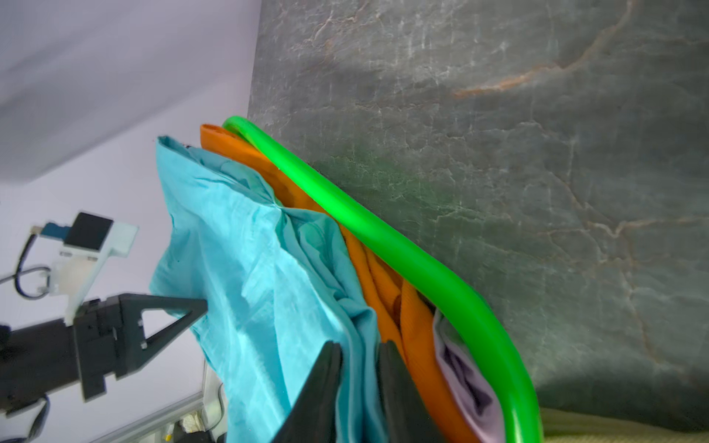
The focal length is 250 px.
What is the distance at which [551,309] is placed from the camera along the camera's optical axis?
15.8 cm

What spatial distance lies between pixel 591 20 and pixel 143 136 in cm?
57.4

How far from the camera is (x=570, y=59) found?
0.494ft

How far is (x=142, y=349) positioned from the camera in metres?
0.246

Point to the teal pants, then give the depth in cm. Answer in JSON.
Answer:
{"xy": [249, 250], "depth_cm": 21.9}

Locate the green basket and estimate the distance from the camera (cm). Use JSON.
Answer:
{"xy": [402, 245], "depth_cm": 13.0}

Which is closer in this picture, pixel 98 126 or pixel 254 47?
pixel 98 126

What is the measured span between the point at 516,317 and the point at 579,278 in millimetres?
44

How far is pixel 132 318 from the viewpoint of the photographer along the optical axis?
238 mm

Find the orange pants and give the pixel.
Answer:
[379,291]

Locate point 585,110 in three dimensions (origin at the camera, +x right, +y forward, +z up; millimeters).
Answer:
(137, 146, 59)

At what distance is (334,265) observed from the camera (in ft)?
0.525

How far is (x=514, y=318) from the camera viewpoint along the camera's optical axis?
6.77 inches

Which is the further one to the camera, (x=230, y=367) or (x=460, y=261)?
(x=230, y=367)

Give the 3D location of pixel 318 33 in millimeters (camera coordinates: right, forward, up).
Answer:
(-44, 314, 218)

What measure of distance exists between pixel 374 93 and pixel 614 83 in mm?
176

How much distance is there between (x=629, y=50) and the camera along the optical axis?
0.134m

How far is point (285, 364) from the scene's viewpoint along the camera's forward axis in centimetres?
14.6

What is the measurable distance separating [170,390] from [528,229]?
86.4cm

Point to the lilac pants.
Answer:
(461, 368)

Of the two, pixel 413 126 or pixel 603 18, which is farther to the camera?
pixel 413 126
